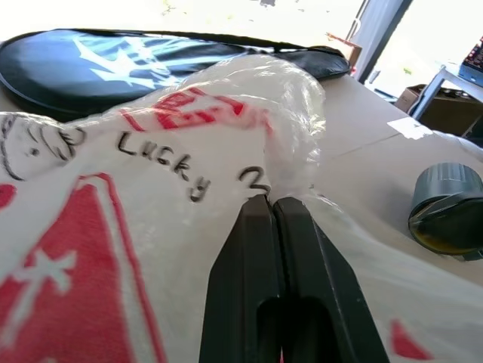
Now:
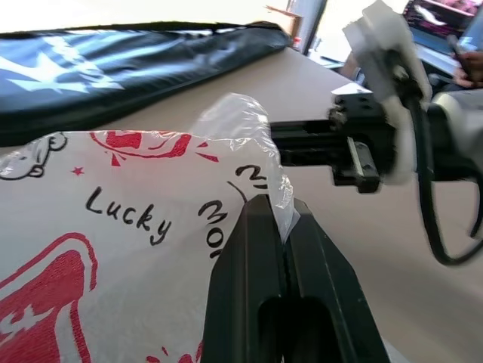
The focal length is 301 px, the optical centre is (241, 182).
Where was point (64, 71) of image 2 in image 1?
[137, 67]
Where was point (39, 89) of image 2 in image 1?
[114, 80]
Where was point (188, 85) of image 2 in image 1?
hidden
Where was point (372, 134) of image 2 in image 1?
moved
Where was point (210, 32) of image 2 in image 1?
[272, 50]
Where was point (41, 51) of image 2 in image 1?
[121, 48]
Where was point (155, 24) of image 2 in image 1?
[223, 36]
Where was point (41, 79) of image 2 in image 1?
[117, 71]
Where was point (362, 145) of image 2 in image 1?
moved
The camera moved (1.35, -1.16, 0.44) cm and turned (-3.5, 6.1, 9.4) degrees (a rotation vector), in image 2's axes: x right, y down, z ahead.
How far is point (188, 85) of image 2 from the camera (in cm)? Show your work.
In image 1: hidden, so can't triangulate
Estimated depth: about 45.4 cm
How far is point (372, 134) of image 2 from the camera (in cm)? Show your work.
In image 1: it moved, so can't triangulate
Estimated depth: about 18.2 cm
